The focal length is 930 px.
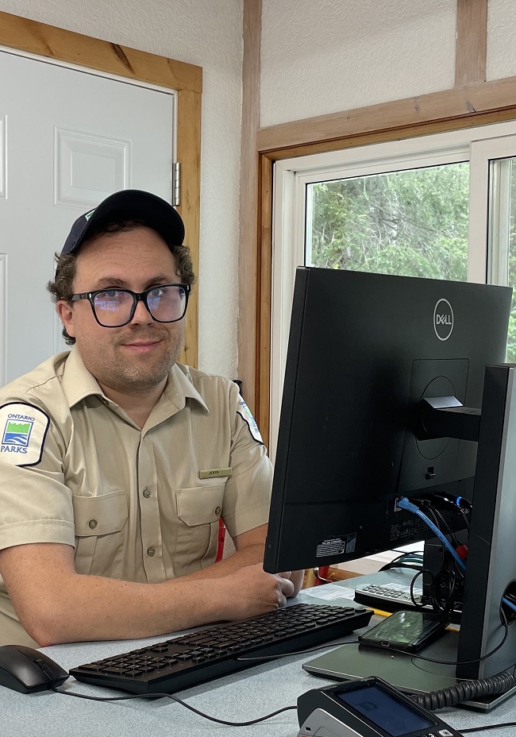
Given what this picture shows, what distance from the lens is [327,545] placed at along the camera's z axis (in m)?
1.16

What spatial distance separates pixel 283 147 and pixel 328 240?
0.33 m

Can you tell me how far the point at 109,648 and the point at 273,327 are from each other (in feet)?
6.26

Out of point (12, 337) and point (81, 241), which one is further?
point (12, 337)

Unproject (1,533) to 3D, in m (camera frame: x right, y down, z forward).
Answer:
(-0.40, 0.26, 1.48)

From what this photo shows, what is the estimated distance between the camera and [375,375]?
117 centimetres

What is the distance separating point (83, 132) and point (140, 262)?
1.14 metres

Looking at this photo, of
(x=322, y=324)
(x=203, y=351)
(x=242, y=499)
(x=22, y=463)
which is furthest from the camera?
(x=203, y=351)

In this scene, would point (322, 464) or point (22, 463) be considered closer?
point (322, 464)

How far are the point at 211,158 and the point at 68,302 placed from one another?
1413 millimetres

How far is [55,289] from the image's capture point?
6.20ft

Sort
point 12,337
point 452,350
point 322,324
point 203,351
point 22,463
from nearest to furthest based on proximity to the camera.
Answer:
point 322,324
point 452,350
point 22,463
point 12,337
point 203,351

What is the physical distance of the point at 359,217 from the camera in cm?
299

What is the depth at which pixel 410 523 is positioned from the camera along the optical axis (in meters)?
1.28

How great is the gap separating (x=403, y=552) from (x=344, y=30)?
5.11 ft

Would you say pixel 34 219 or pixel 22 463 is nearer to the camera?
pixel 22 463

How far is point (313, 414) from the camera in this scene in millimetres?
1108

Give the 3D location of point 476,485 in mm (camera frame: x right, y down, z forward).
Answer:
(267, 143, 1130)

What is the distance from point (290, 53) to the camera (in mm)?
3001

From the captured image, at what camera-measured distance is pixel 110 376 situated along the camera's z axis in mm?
1747

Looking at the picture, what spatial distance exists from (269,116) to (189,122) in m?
0.27

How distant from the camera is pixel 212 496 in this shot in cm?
183

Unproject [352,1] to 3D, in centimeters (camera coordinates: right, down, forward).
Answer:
(28, -110, 279)
